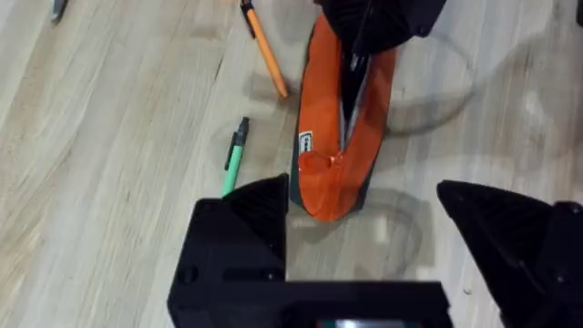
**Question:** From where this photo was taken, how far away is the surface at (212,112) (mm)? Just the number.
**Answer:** 376

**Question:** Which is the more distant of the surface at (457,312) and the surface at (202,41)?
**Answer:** surface at (202,41)

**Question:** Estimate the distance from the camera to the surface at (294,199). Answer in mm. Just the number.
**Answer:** 348

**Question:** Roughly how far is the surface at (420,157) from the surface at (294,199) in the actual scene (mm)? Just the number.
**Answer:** 142

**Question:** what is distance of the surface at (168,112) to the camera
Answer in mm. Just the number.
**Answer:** 378

